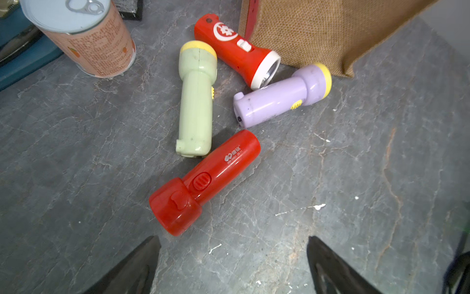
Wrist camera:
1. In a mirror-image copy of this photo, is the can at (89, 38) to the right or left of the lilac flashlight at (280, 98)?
right
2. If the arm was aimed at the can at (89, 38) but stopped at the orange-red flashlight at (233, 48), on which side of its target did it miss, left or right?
right
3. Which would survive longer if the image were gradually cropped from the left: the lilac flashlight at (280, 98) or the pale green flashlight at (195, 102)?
the lilac flashlight
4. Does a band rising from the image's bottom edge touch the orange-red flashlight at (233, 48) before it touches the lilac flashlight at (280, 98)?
no
